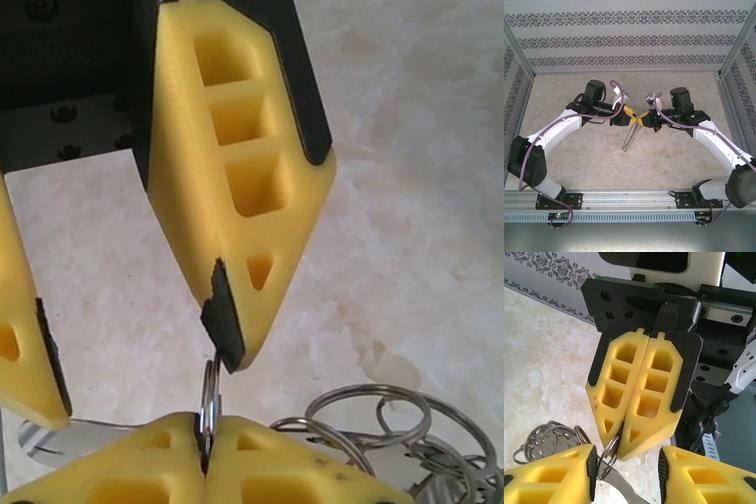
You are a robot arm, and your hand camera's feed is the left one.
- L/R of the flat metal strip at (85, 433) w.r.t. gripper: Left.
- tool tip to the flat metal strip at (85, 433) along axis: 0.216 meters.
